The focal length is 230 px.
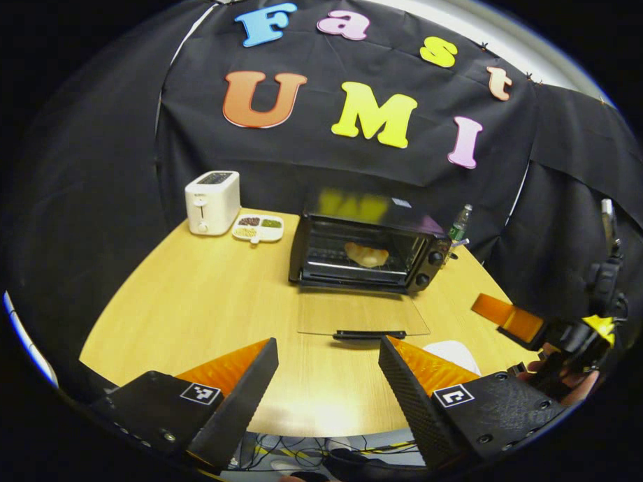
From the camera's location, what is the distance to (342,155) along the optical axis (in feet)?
2.627

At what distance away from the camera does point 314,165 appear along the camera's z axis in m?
0.803

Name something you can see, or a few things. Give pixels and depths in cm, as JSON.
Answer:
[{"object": "small divided dish", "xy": [258, 228], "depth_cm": 62.4}, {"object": "table", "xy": [205, 306], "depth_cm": 36.4}, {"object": "handle", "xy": [369, 334], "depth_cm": 33.2}, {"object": "food", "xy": [366, 253], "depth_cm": 46.9}, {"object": "white toaster", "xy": [212, 201], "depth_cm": 50.9}, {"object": "bottle", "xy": [459, 223], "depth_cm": 69.1}]

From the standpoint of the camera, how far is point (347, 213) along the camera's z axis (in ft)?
1.367

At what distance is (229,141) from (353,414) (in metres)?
0.920

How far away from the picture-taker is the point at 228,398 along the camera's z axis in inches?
2.57

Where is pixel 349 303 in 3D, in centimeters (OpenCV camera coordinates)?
(5.7, 15.0, 45.1)

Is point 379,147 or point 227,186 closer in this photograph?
point 227,186

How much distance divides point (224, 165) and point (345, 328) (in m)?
0.736

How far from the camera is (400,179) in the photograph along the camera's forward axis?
87.0 centimetres

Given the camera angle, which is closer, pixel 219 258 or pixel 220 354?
pixel 220 354

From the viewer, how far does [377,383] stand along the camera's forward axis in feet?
0.931

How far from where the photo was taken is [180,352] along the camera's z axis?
0.262 metres

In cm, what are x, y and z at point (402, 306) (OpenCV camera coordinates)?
(18.2, 16.8, 46.3)

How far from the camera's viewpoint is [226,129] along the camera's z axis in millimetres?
664

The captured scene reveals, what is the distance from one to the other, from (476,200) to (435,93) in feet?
2.011

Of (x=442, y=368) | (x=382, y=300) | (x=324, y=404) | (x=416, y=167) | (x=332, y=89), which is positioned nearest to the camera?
(x=442, y=368)

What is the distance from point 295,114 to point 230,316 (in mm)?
769
